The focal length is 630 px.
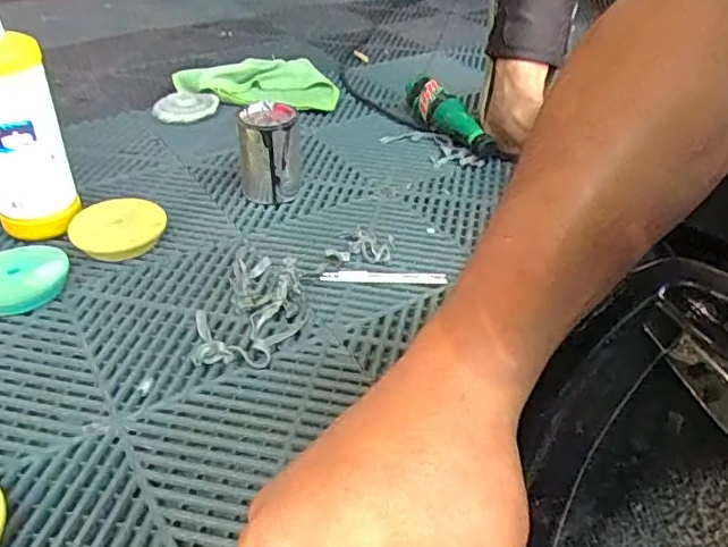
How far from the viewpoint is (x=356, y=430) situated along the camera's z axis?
19.3 centimetres

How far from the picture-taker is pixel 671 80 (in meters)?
0.24

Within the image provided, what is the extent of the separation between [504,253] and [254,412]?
357 mm

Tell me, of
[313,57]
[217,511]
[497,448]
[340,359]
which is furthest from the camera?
[313,57]

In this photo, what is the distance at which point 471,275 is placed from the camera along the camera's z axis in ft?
0.71

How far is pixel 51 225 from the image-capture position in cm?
69.7

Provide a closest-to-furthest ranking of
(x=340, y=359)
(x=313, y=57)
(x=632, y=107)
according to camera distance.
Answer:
(x=632, y=107) → (x=340, y=359) → (x=313, y=57)

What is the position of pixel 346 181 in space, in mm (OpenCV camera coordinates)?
(-23, -120, 823)

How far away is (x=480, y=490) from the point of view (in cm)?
17.7

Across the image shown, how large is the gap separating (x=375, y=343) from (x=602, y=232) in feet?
1.25

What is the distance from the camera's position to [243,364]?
1.834 ft

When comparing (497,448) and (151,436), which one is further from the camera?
(151,436)

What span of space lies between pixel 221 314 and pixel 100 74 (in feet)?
2.25

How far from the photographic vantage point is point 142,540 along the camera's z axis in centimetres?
43.4

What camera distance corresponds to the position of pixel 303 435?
1.647 feet

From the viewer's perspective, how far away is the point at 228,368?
556 millimetres

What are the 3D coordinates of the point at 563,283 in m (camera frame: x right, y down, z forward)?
(0.067, 0.003, 0.215)

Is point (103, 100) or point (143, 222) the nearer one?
point (143, 222)

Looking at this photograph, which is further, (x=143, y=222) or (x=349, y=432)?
(x=143, y=222)

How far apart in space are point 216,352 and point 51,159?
0.30 metres

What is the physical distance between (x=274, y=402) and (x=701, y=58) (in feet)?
1.31

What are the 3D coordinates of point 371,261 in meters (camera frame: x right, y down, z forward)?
(0.008, -0.013, 0.681)

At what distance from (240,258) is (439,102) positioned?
0.39 m
